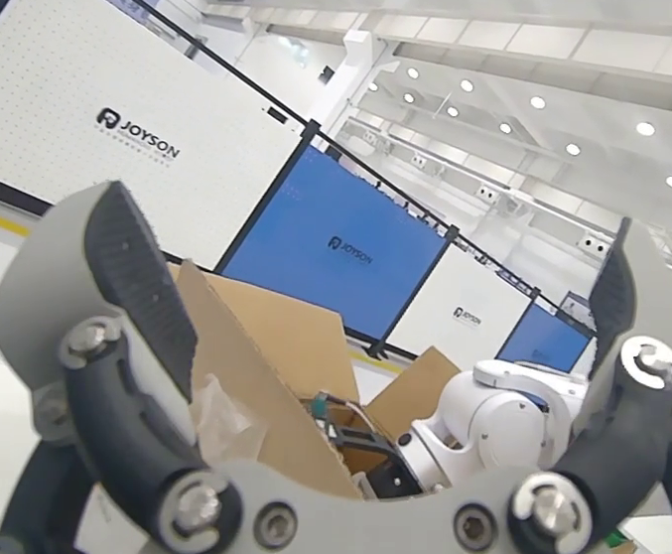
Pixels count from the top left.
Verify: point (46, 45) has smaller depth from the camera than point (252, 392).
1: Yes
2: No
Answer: 2
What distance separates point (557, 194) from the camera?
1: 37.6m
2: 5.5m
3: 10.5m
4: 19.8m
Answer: 3
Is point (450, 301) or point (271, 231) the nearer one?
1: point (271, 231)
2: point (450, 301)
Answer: 1
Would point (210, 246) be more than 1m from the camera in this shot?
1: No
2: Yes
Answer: 2
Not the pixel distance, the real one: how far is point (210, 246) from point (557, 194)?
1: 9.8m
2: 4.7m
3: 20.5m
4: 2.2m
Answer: 1
